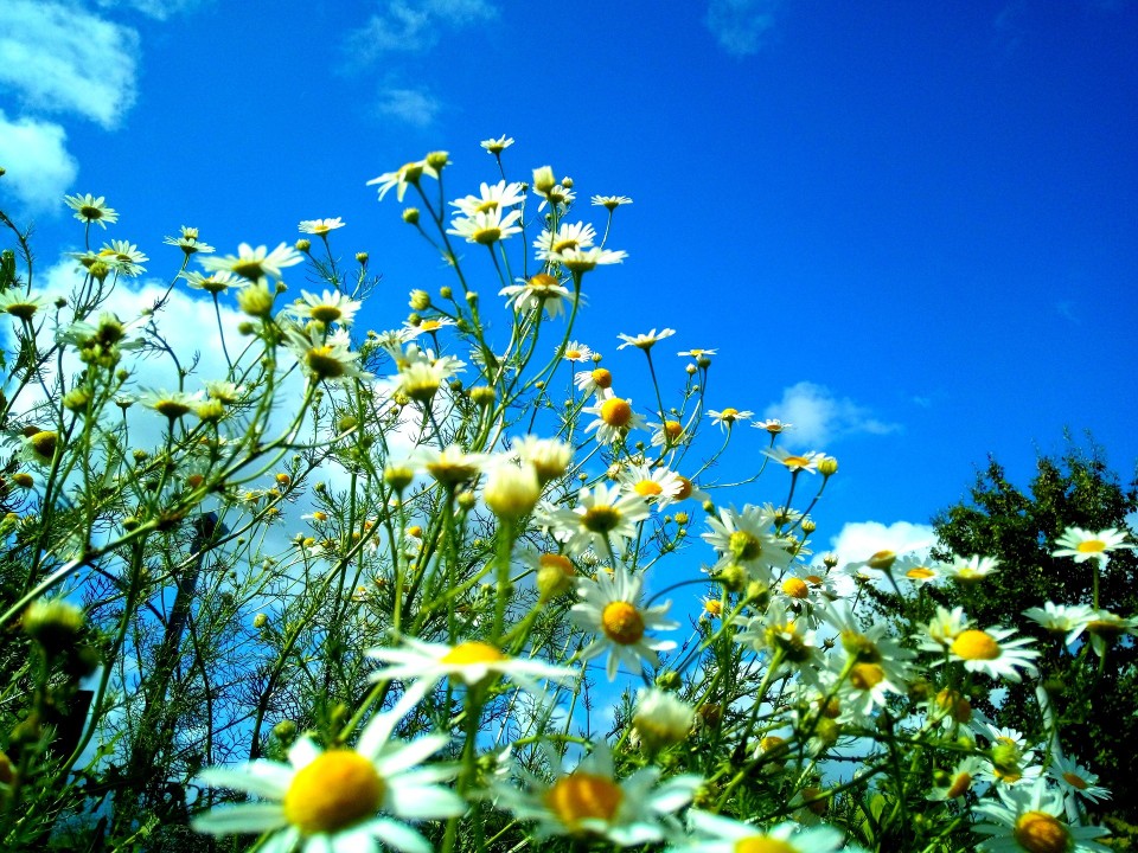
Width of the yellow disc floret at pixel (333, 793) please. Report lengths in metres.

0.014

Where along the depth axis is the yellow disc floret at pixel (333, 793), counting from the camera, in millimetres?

135

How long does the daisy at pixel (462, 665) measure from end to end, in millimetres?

31

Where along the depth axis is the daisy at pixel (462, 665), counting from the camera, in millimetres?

146

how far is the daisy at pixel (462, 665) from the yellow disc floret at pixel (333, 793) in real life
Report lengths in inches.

1.0

